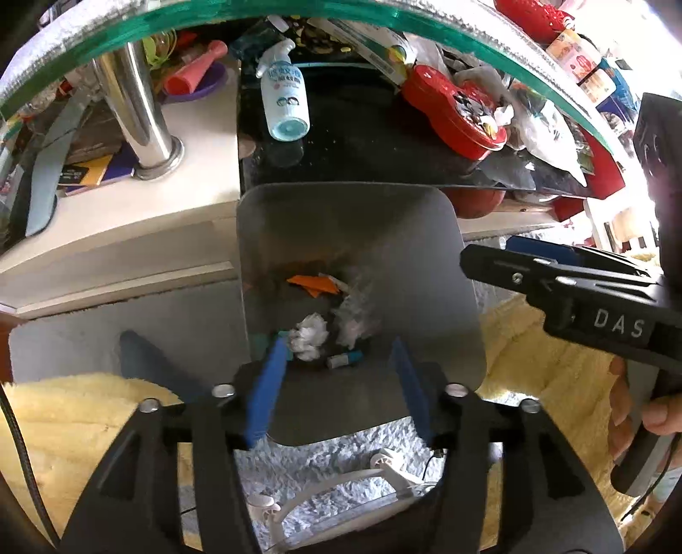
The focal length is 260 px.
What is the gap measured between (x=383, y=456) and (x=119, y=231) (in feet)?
1.499

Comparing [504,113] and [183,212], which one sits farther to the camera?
[504,113]

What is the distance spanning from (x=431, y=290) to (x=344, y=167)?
0.451ft

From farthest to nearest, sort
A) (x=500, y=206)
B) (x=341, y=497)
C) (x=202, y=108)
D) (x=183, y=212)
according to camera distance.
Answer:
(x=500, y=206) → (x=341, y=497) → (x=202, y=108) → (x=183, y=212)

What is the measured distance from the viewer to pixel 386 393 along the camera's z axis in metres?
0.177

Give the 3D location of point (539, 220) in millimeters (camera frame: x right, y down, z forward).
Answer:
(545, -148, 565)

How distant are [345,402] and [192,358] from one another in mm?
287

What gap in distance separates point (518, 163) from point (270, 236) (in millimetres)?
426

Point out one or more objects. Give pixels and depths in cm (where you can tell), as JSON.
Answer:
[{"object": "white bottle", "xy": [283, 99], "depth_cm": 19.1}, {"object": "chrome table leg", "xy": [144, 127], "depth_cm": 13.1}, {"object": "dark grey trash bin", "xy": [353, 222], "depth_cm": 20.3}, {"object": "white cable", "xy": [341, 481]}, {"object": "red tin", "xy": [454, 113], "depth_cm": 24.6}, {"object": "crumpled white tissue", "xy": [308, 336], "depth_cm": 17.3}]

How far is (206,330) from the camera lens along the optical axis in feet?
1.157

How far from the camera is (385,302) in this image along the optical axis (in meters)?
0.195

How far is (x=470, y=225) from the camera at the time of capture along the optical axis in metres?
0.458

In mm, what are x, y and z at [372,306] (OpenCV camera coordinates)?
(22, 24, 191)

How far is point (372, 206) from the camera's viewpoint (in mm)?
211

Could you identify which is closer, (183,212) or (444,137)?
(183,212)

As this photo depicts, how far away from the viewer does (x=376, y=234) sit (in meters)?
0.205

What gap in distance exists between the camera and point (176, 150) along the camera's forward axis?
180mm

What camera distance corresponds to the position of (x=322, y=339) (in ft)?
0.576
